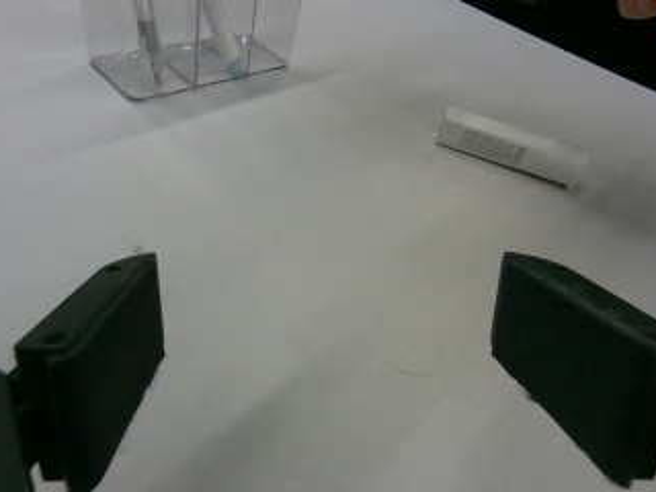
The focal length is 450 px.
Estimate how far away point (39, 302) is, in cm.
15.9
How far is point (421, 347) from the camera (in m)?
0.177
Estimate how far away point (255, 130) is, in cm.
26.3
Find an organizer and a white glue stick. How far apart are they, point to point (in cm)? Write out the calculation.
Organizer: pixel (171, 46), depth ≈ 24.9 cm
White glue stick: pixel (472, 134), depth ≈ 27.6 cm
Offset in the image plane ≈ 18.5 cm
Depth offset = 27.6 - 24.9 = 2.7 cm
Distance = √(offset in the image plane² + depth offset²) = √(18.5² + 2.7²) = 18.7 cm
